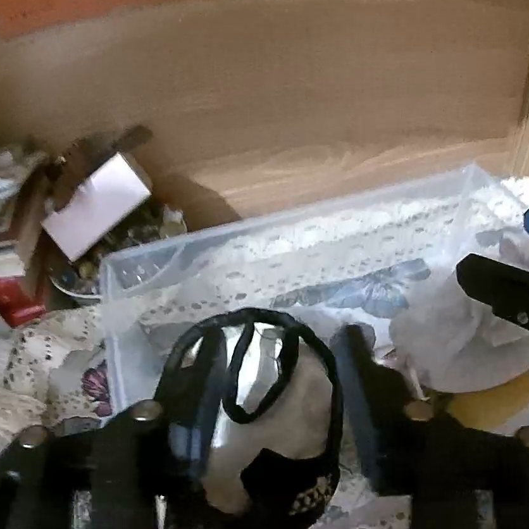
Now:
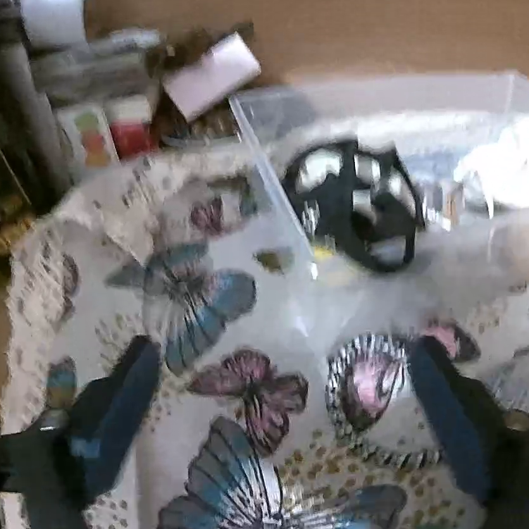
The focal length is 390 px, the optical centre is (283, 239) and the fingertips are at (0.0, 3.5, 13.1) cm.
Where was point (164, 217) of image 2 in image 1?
[52, 391]
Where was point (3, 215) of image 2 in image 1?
out of view
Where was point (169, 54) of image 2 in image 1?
[58, 163]
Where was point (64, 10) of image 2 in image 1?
out of view
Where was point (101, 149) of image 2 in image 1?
out of view
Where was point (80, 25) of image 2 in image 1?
out of view
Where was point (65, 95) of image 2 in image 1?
out of view
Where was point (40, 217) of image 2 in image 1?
out of view
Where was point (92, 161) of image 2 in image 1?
out of view
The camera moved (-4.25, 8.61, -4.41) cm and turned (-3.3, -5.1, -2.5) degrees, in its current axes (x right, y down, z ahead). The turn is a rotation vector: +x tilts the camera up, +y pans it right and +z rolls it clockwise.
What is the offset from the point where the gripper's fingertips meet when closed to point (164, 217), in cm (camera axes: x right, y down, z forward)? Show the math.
In image 1: (52, 391)
Lens distortion: too large to triangulate
Estimated depth ≈ 24.9 cm
Right of the camera ≈ -7.9 cm
Down from the camera ≈ -1.4 cm
Offset = (right, down, depth) − fingertips = (-7.9, -1.4, 24.9) − (0.0, 3.5, 13.1) = (-7.9, -4.9, 11.8) cm
Between the fingers? no
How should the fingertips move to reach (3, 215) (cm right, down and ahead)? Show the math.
In image 1: out of view, so can't triangulate
Estimated depth ≈ 17.8 cm
Right of the camera ≈ -15.8 cm
Down from the camera ≈ -1.3 cm
Offset = (right, down, depth) − fingertips = (-15.8, -1.3, 17.8) − (0.0, 3.5, 13.1) = (-15.8, -4.8, 4.7) cm
Between the fingers? no
